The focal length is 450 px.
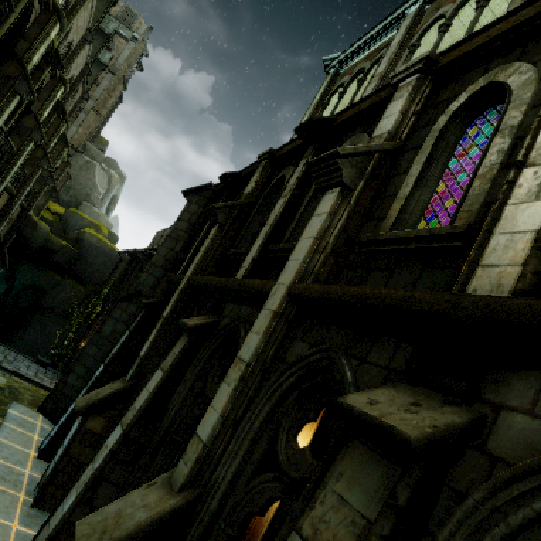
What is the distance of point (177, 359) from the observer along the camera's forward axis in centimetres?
712

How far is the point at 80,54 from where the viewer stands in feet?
106

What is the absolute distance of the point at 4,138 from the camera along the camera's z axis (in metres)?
17.8

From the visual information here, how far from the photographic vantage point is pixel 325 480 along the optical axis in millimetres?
3075

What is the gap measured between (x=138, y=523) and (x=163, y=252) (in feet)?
35.2

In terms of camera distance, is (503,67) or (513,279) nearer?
(513,279)

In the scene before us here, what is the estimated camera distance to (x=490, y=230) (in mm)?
3577

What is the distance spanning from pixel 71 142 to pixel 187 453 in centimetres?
4773

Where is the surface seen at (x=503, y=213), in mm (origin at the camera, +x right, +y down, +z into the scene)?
(1740, -438, 3595)

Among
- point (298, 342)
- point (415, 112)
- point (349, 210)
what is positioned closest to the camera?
point (298, 342)

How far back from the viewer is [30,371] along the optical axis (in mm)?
26595

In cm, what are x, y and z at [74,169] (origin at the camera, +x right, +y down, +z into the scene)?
(-2016, -1039, 4459)

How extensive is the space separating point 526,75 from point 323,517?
438 centimetres

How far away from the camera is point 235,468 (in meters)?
4.64

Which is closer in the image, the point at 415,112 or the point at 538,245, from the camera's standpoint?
the point at 538,245

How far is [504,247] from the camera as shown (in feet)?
11.2

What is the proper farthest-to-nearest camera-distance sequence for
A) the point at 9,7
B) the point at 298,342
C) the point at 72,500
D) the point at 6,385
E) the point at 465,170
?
the point at 6,385
the point at 9,7
the point at 465,170
the point at 72,500
the point at 298,342

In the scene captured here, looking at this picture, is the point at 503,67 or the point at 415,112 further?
the point at 415,112

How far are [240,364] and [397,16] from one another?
11224 millimetres

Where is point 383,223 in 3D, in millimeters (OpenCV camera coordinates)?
(1257, -546, 5295)

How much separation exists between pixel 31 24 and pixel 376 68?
11.8 m

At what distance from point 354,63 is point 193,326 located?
10.8m

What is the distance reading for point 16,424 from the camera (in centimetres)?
1186
